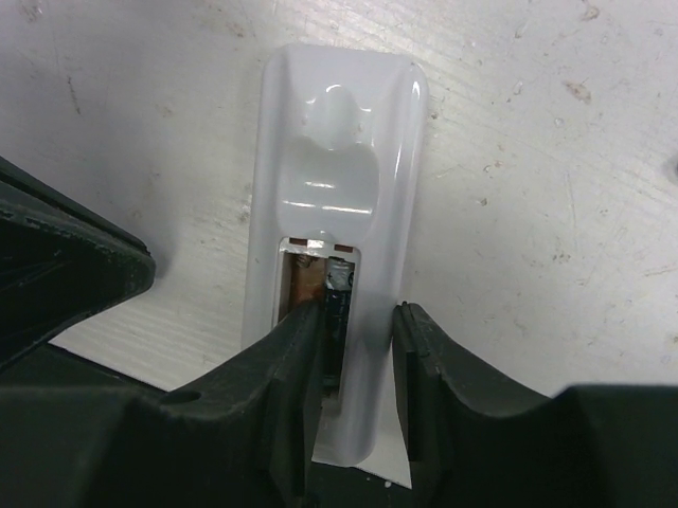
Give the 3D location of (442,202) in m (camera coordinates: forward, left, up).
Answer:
(0.153, -0.035, 0.017)

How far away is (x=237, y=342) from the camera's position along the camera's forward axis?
0.553 ft

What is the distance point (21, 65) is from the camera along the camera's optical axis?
151mm

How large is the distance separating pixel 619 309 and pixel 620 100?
0.236 feet

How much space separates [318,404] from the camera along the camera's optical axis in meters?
0.144

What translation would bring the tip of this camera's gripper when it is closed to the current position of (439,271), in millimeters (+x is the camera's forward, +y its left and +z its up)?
(9, -28, 12)

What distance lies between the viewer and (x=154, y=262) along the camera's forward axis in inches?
6.00

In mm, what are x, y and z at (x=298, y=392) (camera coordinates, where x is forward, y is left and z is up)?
(103, 9, -31)

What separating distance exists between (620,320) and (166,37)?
180 mm

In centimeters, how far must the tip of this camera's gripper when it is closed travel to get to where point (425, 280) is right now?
2.7

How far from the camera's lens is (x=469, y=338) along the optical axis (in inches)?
6.41

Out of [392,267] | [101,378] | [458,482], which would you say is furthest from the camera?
[101,378]

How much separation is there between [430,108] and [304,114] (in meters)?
0.043

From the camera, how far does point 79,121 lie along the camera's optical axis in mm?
154

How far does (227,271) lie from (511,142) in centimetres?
10.5

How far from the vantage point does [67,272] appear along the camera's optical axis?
123 millimetres

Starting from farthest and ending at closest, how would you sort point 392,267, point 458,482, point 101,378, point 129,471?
point 101,378, point 392,267, point 458,482, point 129,471

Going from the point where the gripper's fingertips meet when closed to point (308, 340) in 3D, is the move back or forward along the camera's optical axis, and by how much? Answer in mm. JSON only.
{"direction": "back", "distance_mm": 29}

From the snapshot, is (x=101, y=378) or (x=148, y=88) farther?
(x=101, y=378)

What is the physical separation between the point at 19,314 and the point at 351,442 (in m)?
0.104

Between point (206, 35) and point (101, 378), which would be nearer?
point (206, 35)

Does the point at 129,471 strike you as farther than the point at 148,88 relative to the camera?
No

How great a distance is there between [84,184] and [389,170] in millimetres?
103

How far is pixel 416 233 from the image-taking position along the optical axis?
6.11 inches

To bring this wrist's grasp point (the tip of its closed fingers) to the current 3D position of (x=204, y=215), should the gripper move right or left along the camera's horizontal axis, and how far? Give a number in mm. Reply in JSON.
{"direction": "left", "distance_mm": 51}

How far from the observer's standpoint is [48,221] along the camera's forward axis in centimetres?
10.9

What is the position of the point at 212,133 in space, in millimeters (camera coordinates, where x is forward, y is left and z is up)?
(152, 41, 39)
